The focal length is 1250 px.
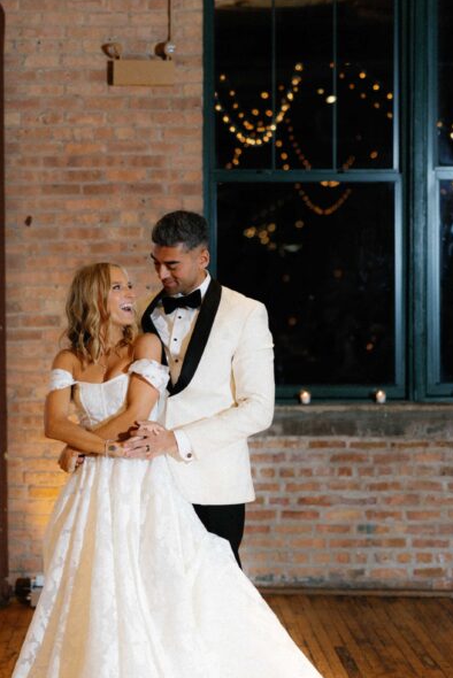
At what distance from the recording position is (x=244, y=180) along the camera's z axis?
20.9 feet

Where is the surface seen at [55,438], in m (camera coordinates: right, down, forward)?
(-0.51, 0.30, 3.71)

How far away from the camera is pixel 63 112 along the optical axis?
6156mm

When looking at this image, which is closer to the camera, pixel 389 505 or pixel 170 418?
pixel 170 418

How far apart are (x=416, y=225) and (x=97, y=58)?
1.82m

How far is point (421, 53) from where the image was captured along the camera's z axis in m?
6.41

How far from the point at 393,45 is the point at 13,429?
108 inches

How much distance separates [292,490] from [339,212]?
1.45m

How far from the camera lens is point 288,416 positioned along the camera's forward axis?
20.5 feet

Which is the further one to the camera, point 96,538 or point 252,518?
point 252,518

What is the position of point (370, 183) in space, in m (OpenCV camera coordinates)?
(0.74, -0.80, 6.46)

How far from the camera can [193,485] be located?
4.07m

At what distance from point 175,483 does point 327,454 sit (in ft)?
8.25

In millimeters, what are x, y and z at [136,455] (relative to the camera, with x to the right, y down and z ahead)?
(-267, 346, 3681)

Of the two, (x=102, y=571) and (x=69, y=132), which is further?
(x=69, y=132)

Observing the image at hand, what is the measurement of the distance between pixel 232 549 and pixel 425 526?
2.37 m

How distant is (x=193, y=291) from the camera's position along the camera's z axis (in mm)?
4058

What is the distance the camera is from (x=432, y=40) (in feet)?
21.1

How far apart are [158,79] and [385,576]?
8.90 ft

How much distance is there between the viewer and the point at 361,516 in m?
6.26

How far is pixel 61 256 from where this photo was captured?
6.16 m
